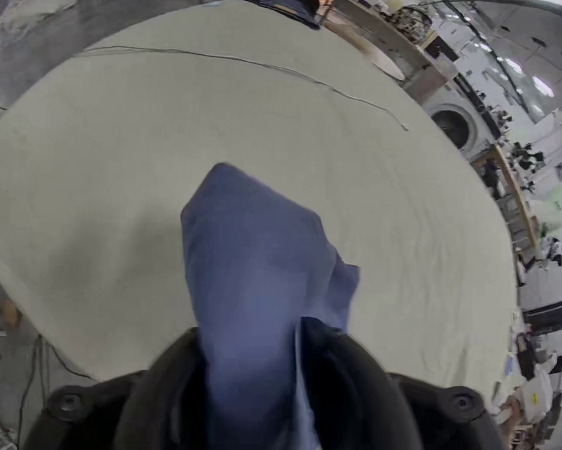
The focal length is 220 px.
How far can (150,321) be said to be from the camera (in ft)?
0.529

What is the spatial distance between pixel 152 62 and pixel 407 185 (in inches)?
20.97

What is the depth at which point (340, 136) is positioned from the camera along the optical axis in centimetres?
36.1

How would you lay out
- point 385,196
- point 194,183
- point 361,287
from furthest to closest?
point 385,196 > point 361,287 > point 194,183

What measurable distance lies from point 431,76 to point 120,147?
1.753 metres

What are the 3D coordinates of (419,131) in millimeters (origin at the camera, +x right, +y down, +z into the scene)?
(458, -300, 590)

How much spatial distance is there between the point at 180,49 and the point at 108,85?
0.148 meters

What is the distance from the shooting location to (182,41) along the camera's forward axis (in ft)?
0.930

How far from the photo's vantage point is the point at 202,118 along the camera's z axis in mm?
252

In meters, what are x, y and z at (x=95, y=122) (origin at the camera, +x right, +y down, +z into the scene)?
(-0.221, -0.125, 0.181)

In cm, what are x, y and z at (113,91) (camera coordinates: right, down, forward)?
(-22.3, -18.2, 20.1)

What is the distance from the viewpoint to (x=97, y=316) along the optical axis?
0.138 m

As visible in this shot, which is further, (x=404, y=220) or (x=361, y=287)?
(x=404, y=220)

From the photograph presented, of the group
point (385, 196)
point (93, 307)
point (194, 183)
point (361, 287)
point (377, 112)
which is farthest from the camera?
point (377, 112)

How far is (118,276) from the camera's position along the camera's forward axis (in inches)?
6.25

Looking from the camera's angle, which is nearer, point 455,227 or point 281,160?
point 281,160

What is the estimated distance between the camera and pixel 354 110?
1.390 feet

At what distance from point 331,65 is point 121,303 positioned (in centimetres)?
64.8

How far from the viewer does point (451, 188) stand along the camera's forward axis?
566mm

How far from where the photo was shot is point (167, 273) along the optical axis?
7.16 inches

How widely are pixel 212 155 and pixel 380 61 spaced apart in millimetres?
1703

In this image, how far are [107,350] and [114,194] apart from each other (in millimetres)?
152

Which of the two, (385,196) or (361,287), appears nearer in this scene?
(361,287)
